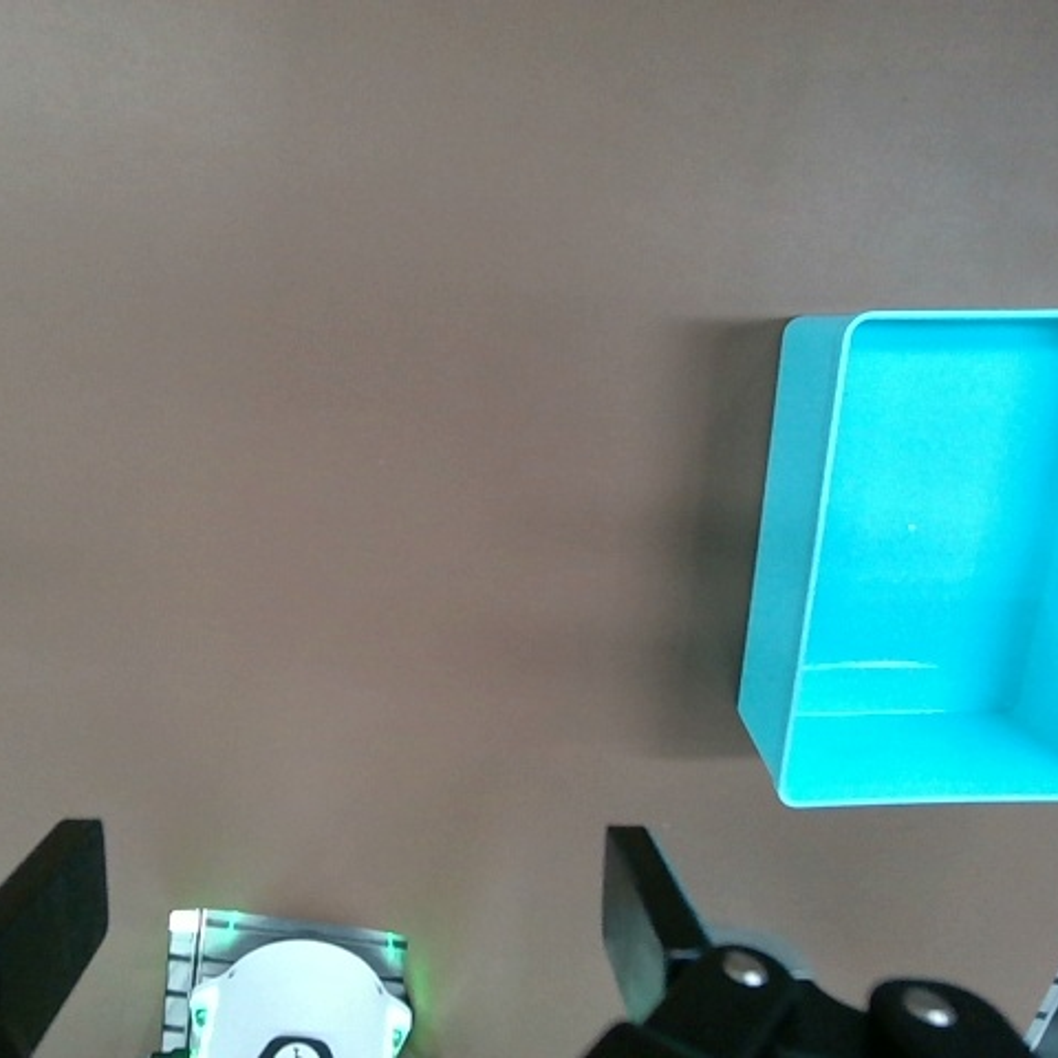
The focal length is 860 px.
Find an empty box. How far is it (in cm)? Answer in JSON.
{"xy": [942, 554], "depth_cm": 61.8}
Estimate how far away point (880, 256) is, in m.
0.555
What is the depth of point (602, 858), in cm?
69.7
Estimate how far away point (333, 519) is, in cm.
60.2
